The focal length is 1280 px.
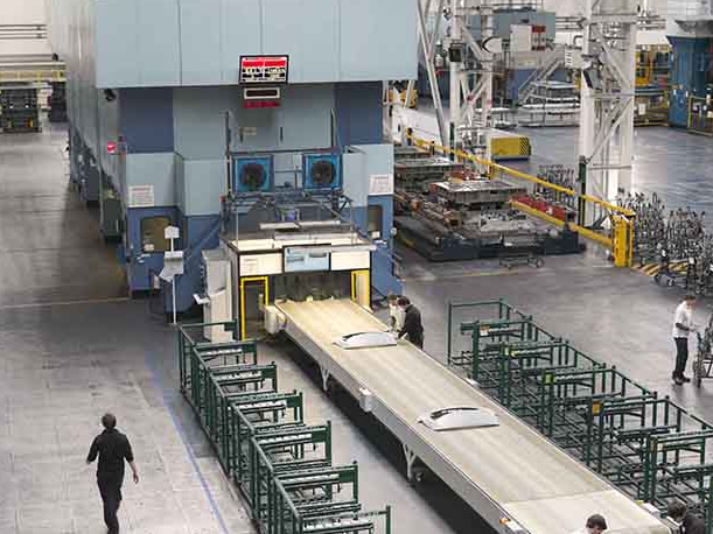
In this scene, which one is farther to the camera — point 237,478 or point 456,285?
point 456,285

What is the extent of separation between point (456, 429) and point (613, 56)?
15931mm

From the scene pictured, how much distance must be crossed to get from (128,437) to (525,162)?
26.6m

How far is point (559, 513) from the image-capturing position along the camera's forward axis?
12101 mm

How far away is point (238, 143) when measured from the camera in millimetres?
23286

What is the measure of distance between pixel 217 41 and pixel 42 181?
718 inches

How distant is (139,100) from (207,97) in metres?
1.22

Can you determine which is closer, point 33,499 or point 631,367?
point 33,499

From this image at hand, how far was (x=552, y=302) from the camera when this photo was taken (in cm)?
2354

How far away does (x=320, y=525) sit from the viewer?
12369 mm

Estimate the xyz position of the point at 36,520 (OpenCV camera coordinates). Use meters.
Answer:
(-3.52, 2.79, 13.93)

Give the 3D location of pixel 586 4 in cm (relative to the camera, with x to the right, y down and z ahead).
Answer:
(505, -577, 2821)

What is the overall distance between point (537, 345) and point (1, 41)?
45409 mm

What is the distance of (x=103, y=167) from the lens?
27694 mm

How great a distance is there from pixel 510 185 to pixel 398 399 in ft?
44.5

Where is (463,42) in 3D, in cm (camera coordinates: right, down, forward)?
(292, -610, 3490)

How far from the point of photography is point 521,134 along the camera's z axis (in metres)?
47.6

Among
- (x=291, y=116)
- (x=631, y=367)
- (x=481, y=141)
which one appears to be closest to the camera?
(x=631, y=367)

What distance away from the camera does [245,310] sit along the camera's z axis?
2108cm

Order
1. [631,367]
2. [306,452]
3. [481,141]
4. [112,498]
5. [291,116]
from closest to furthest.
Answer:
[112,498] → [306,452] → [631,367] → [291,116] → [481,141]

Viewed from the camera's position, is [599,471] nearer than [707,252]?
Yes

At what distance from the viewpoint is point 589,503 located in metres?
12.3

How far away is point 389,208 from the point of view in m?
23.7
